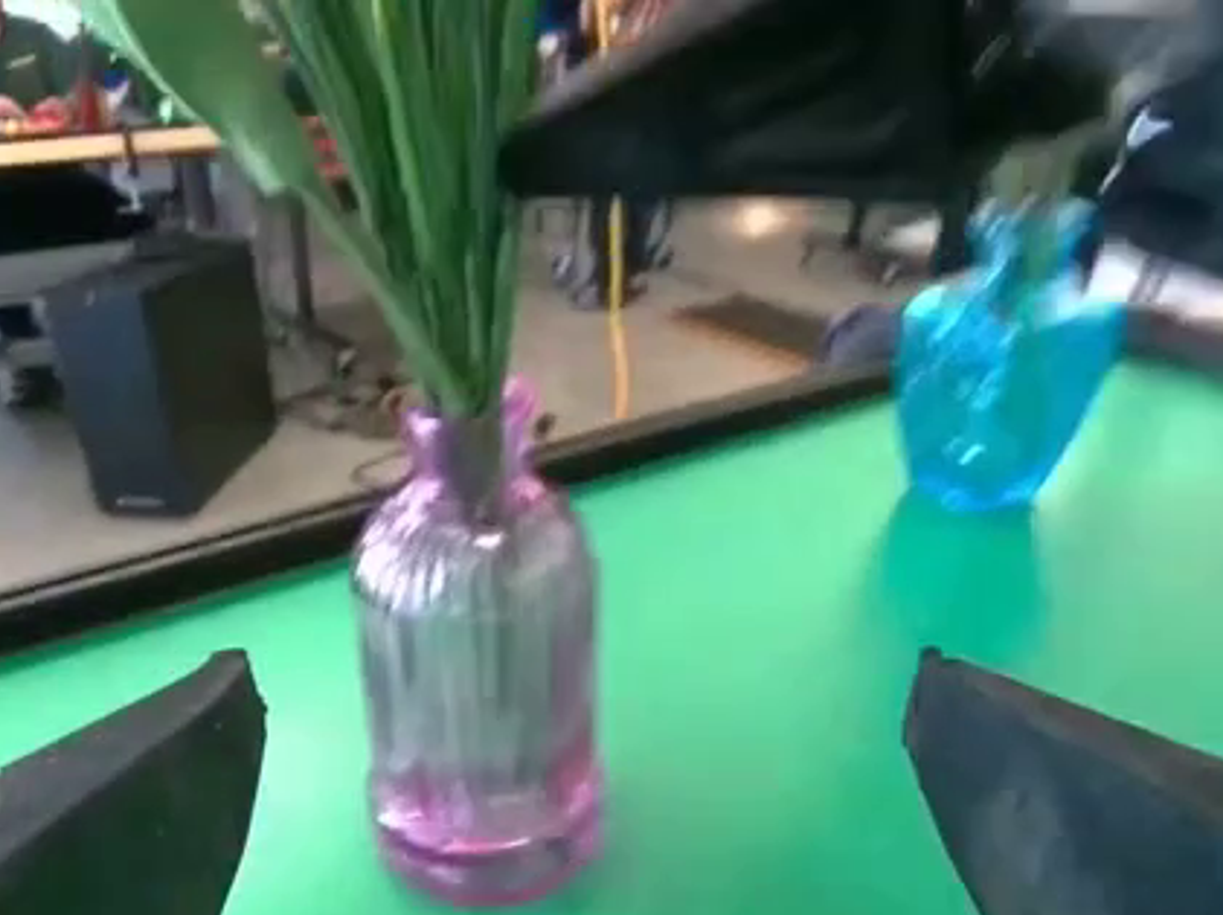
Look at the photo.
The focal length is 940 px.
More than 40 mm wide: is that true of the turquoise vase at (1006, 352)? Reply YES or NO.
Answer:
YES
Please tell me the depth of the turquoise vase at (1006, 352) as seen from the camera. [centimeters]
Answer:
About 37.9 cm.
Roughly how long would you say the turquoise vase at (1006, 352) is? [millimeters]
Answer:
My estimate is 132 mm.
